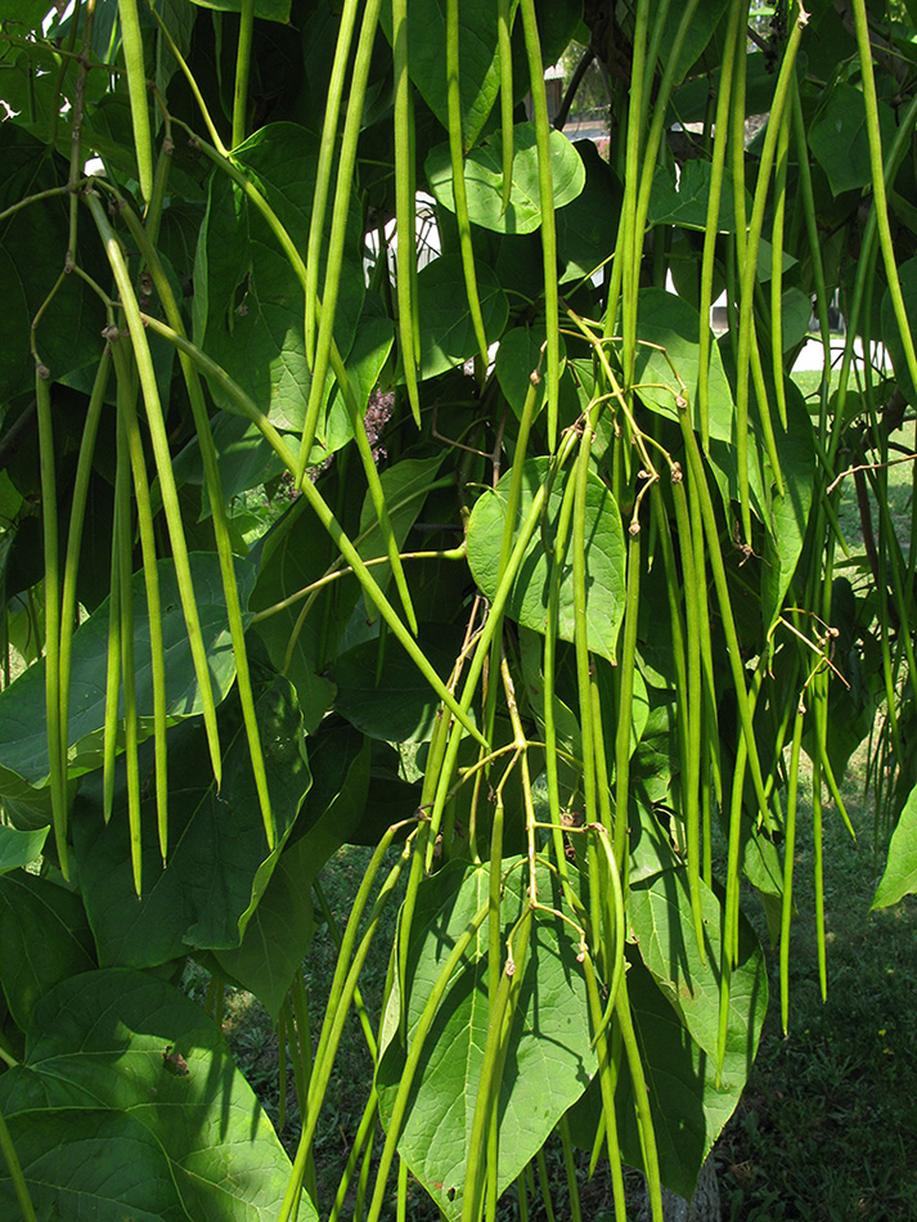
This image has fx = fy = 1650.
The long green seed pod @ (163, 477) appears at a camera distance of 82.5 cm.
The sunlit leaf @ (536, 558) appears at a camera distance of 102.0 cm.
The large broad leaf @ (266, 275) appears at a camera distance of 102.2 cm.
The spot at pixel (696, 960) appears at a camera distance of 110.5 cm.
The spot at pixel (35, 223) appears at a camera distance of 111.6 cm.
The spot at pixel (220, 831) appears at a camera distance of 111.5 cm.
